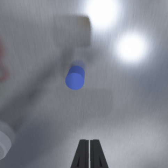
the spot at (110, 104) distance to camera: 212 millimetres
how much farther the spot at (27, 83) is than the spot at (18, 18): 43 millimetres
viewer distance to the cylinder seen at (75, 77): 159 millimetres
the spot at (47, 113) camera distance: 228 millimetres
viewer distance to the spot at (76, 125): 239 millimetres
